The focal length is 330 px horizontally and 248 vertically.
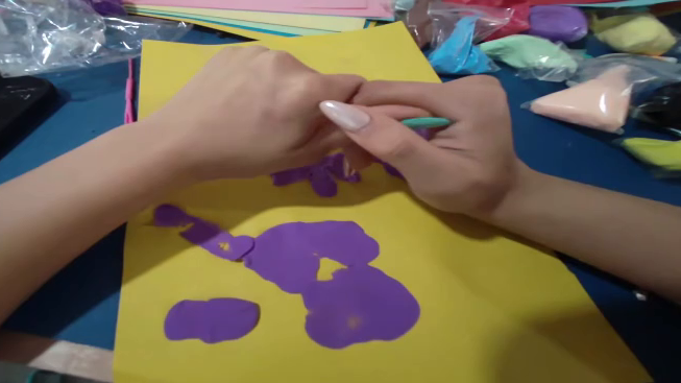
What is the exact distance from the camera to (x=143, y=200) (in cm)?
13.0

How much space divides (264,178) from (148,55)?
0.155 m

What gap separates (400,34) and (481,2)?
0.075 m

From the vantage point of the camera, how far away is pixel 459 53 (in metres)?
0.249

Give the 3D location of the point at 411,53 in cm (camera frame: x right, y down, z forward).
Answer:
(5.3, -13.6, 24.6)

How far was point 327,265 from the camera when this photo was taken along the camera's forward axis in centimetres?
17.4

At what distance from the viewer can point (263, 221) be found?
0.178 metres

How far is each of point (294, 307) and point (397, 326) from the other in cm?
4.5

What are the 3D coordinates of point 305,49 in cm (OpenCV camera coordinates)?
(-2.6, -14.5, 23.8)

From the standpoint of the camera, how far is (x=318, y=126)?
0.130 meters

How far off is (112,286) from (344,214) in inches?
4.87

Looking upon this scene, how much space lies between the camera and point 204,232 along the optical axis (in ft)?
0.554

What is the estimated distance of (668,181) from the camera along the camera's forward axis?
0.242m

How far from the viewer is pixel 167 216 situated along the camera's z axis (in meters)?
0.169

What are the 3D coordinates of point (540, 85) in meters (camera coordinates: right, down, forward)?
(0.146, -0.106, 0.272)

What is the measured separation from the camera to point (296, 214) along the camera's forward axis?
0.184 metres
